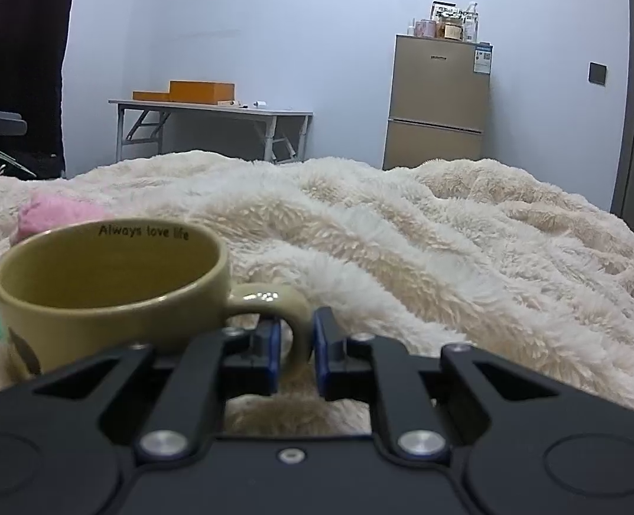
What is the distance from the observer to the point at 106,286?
0.14 metres

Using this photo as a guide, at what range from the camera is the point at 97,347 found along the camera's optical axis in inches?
3.41

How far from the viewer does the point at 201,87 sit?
6.697 ft

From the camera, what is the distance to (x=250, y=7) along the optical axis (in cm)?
204.6

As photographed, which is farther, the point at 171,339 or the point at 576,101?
the point at 576,101

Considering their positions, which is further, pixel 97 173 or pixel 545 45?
pixel 545 45

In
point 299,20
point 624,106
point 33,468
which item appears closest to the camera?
point 33,468

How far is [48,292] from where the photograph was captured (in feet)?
0.42

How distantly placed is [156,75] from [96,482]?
2.71 m

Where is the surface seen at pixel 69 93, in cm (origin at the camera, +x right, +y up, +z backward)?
(-137.1, 88.2, -201.2)

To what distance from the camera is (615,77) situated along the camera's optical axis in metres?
1.53

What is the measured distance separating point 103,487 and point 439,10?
214.4cm

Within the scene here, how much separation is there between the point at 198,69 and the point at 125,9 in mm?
699

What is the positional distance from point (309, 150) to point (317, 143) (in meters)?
0.06

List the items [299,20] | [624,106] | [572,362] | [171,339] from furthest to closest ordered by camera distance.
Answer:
[299,20]
[624,106]
[572,362]
[171,339]

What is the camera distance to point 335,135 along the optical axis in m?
2.10

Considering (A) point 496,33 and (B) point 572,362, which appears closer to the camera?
(B) point 572,362

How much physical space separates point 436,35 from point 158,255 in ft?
5.58

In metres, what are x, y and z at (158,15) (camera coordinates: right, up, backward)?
(-0.960, 1.448, -2.225)

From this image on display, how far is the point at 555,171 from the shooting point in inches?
69.85

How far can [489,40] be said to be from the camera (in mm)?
1716

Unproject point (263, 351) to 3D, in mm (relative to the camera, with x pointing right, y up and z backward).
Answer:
(-12, -21, -95)

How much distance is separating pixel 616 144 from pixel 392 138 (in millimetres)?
1092
